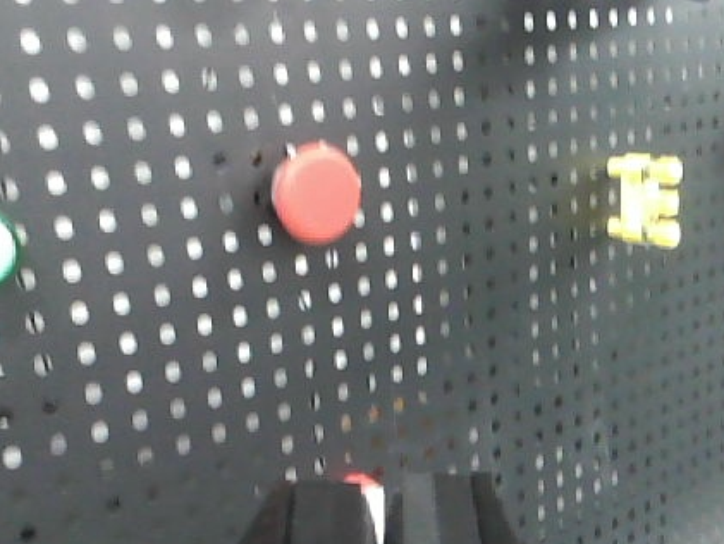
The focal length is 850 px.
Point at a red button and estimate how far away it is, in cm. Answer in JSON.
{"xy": [317, 183], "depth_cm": 33.2}
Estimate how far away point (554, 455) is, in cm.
48.3
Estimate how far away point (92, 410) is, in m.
0.321
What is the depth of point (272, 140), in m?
0.343
